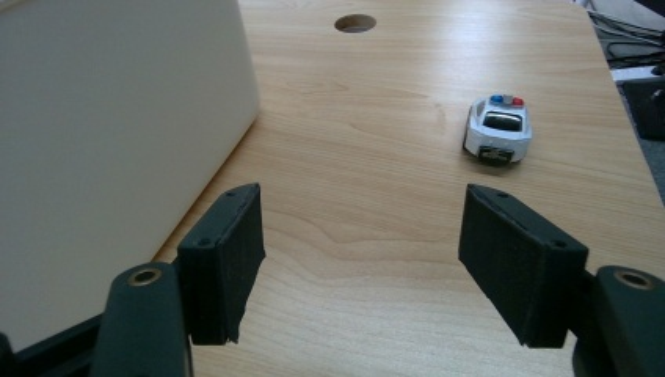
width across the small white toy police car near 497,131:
0.040 m
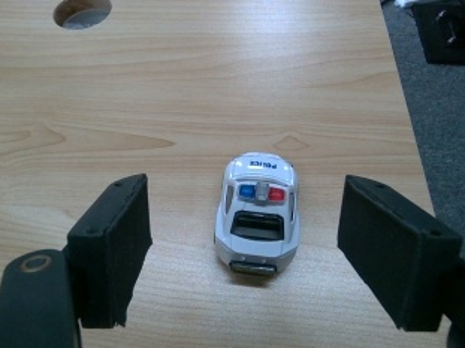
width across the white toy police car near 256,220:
0.038 m
